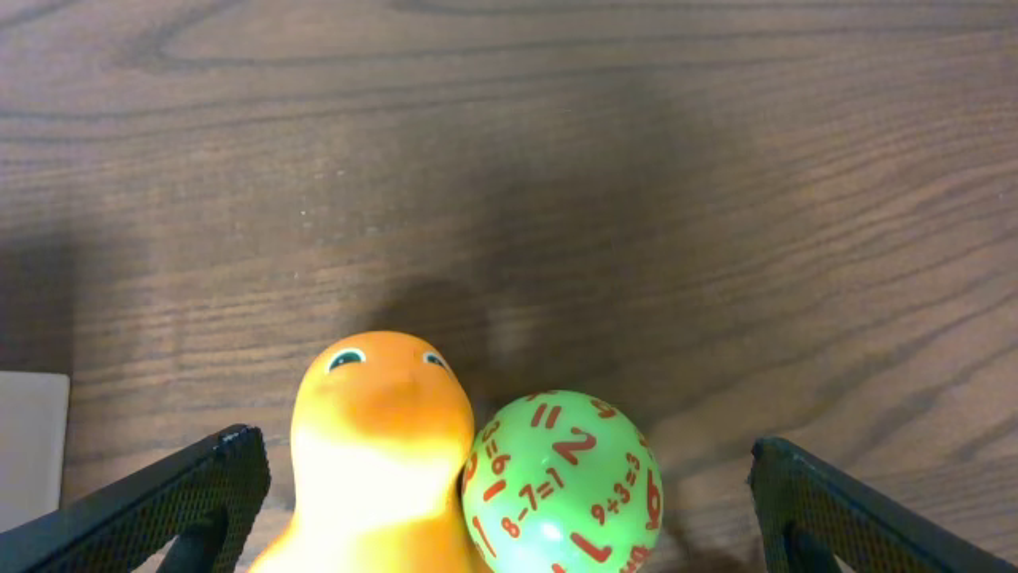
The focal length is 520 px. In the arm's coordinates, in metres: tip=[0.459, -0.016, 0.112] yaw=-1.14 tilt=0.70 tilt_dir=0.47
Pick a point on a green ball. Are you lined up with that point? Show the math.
Green ball: pixel (563, 502)
Where the gripper would land if lowered straight down: (510, 455)
Error right in the image: about 0.015 m
Error up in the image: about -0.011 m
Image right, in the arm's axes = (cos(yaw), sin(yaw)) = (cos(-1.14), sin(-1.14)) = (0.418, -0.909)
Image up, in the arm's axes = (-sin(yaw), cos(yaw)) = (0.909, 0.418)
Move = error right * image right + error up * image up = 0.015 * (0.418, -0.909) + (-0.011) * (0.909, 0.418) = (-0.004, -0.018) m
Target = tip + move = (0.459, -0.016) + (-0.004, -0.018) = (0.455, -0.034) m
Length of the move = sqrt((-0.004)^2 + (-0.018)^2) = 0.018 m
Lined up (within 0.02 m)? 0.018 < 0.02, so yes
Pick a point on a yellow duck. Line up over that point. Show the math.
Yellow duck: pixel (384, 416)
Where the gripper would land if lowered straight down: (510, 455)
Error right in the image: about -0.038 m
Error up in the image: about 0.012 m
Image right, in the arm's axes = (cos(yaw), sin(yaw)) = (cos(-1.14), sin(-1.14)) = (0.418, -0.909)
Image up, in the arm's axes = (-sin(yaw), cos(yaw)) = (0.909, 0.418)
Move = error right * image right + error up * image up = -0.038 * (0.418, -0.909) + 0.012 * (0.909, 0.418) = (-0.005, 0.040) m
Target = tip + move = (0.459, -0.016) + (-0.005, 0.040) = (0.454, 0.024) m
Length of the move = sqrt((-0.005)^2 + 0.040^2) = 0.040 m
Lined up already (within 0.02 m)? 0.040 >= 0.02, so no
